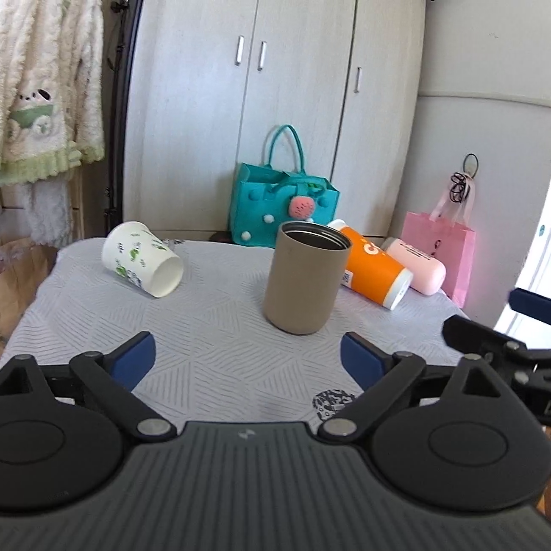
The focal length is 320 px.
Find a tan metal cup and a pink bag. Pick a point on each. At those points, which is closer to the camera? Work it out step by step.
Tan metal cup: pixel (312, 253), depth ~ 28.3 cm
Pink bag: pixel (439, 236), depth ~ 91.4 cm
Depths: 28.3 < 91.4
Closer to the camera: tan metal cup
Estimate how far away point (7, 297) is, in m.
0.734
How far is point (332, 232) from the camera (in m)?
0.323
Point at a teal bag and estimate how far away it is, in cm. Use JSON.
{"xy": [267, 198], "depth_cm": 84.4}
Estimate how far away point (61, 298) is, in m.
0.310
